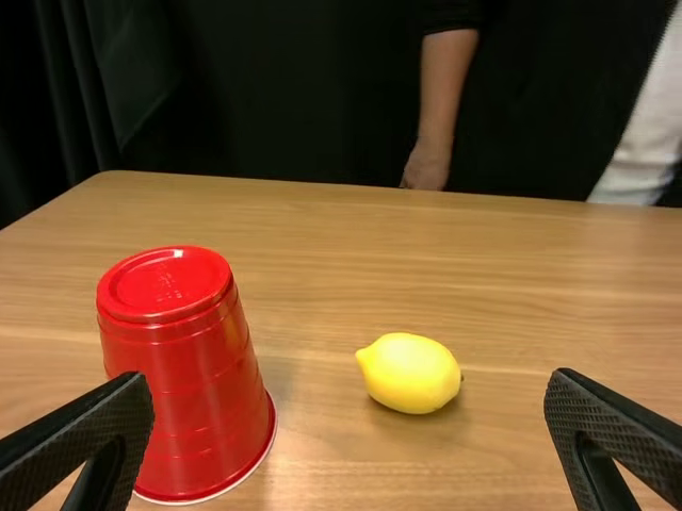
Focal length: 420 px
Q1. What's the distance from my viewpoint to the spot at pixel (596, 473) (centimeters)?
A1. Roughly 6.7 centimeters.

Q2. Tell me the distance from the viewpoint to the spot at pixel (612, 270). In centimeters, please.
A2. Maybe 44.3 centimeters.

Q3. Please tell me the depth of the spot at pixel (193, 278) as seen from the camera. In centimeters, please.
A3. Approximately 20.2 centimeters.

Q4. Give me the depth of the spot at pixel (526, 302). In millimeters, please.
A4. 388 millimeters from the camera.

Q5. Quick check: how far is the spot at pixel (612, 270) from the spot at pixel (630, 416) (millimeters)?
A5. Close to 449 millimeters.

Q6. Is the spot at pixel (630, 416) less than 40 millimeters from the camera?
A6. Nope.

